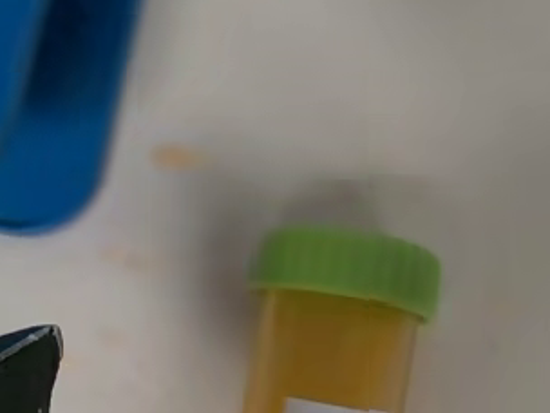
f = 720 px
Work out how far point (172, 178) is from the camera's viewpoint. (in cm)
15.9
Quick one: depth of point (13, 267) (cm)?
15.6
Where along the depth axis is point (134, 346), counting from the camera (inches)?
5.9
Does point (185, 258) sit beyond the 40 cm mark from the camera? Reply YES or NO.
NO
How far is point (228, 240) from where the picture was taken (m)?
0.156
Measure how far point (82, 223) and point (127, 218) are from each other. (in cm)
1.0
